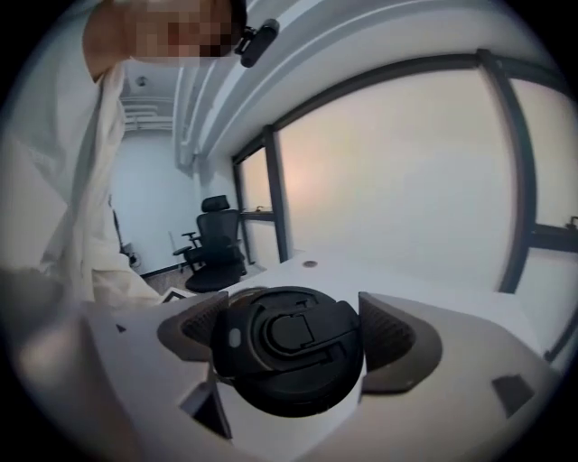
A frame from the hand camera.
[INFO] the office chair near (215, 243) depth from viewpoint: 1.49m
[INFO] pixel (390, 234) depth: 0.73m
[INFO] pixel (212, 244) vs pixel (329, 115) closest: pixel (329, 115)
